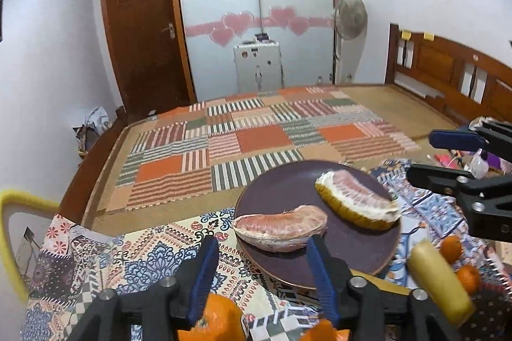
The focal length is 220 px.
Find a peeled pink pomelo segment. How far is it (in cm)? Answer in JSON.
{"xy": [284, 232], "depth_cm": 21.2}
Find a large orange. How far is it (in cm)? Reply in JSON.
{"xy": [217, 337], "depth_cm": 13.0}
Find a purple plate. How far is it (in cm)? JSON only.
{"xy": [286, 187], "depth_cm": 29.3}
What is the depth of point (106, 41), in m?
1.59
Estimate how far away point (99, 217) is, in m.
0.54
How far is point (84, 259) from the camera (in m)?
0.32
